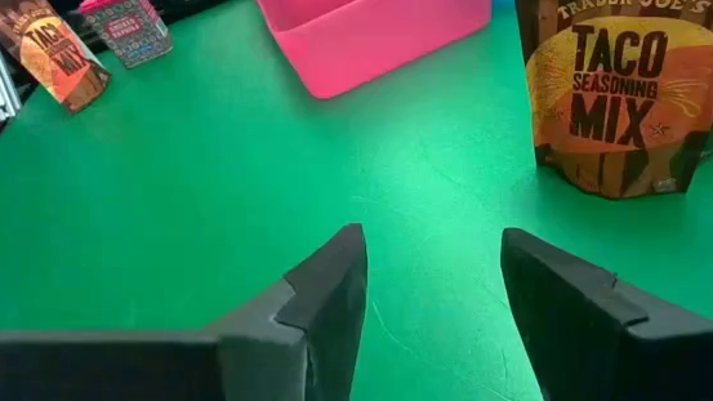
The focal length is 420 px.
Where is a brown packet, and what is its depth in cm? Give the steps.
Pixel: (17, 13)
Endpoints: (22, 63), (67, 25)
Size in pixels = √((67 - 22)² + (63 - 25)²) = 59 px
True size ≈ 6.3 cm
Depth = focal length · true size / size in pixels = 420 · 6.3 / 59 = 44.8 cm
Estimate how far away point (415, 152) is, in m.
0.270
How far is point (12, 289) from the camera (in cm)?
28.2
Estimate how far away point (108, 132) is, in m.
0.414
